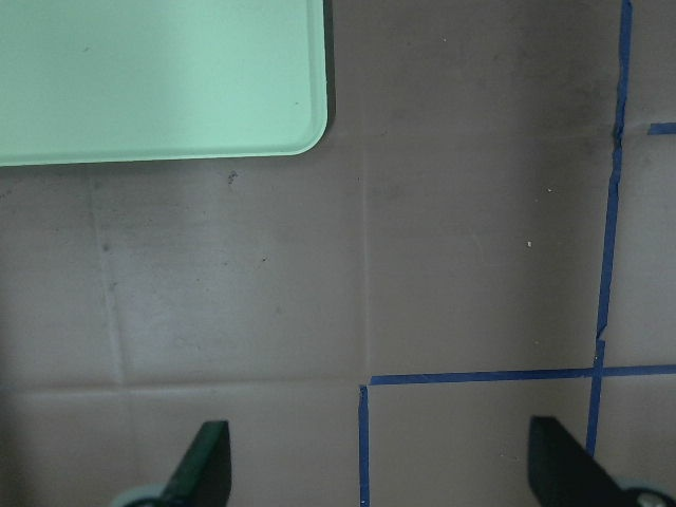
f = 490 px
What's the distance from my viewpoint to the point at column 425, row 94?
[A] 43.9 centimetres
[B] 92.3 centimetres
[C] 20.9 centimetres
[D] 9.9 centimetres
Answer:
A
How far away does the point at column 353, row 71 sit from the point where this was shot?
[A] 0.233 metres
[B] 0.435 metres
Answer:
B
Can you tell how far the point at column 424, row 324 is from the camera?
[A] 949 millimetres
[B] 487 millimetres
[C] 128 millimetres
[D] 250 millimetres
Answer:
B
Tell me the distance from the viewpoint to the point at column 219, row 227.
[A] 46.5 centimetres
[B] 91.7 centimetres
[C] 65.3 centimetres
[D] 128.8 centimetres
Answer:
A
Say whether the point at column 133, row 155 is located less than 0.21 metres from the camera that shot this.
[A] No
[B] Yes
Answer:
A
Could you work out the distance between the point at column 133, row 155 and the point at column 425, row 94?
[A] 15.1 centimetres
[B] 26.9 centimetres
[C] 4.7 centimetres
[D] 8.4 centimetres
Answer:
B
